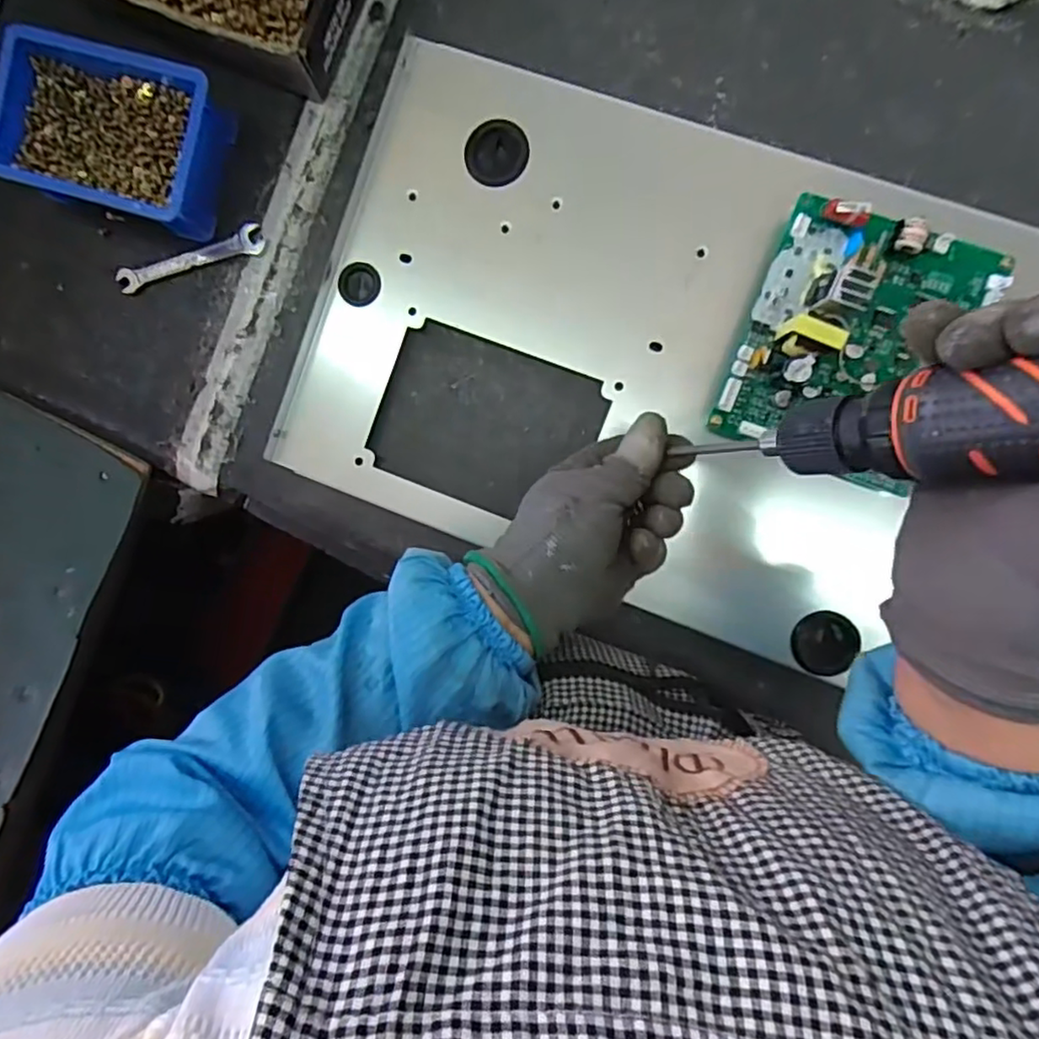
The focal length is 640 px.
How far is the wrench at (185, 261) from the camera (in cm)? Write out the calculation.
Edges: (117, 284), (263, 235)
Physical span across the line of sight ≈ 11.5 cm
Span in pixels = √((263 − 117)² + (284 − 235)²) = 154 px
Depth = focal length × physical span ÷ span in pixels = 640 × 11.5 ÷ 154 = 47.8 cm
